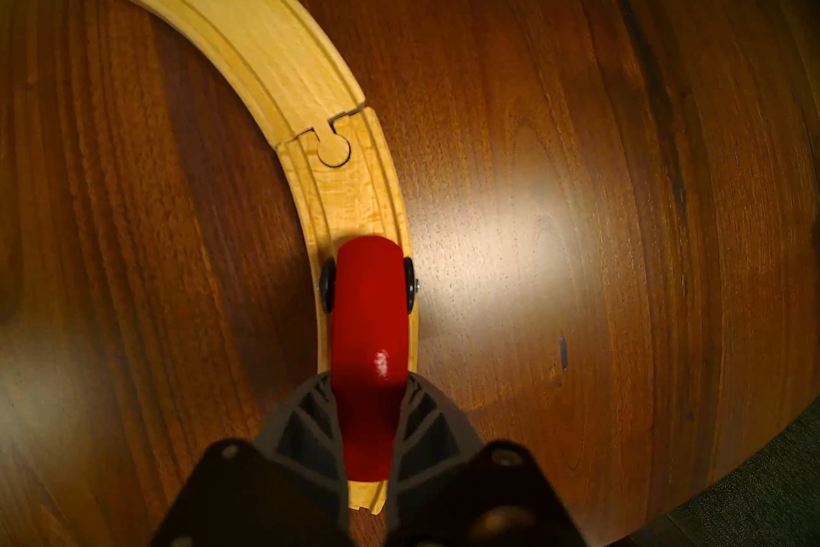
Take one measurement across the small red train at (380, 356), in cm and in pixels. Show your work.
Actual size ≈ 2.4 cm
Endpoints: (331, 362), (408, 354)
Size in the image = sqrt((408 - 331)^2 + (362 - 354)^2) = 77 px
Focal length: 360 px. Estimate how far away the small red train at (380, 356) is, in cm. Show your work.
Distance from the camera = focal length * actual size / size in the image = 360 * 2.4 / 77 = 11.2 cm
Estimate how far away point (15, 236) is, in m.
0.139
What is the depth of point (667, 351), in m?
0.168
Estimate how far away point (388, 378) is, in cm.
10.7
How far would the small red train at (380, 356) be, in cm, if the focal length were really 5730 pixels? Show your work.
Distance from the camera = focal length * actual size / size in the image = 5730 * 2.4 / 77 = 178.6 cm
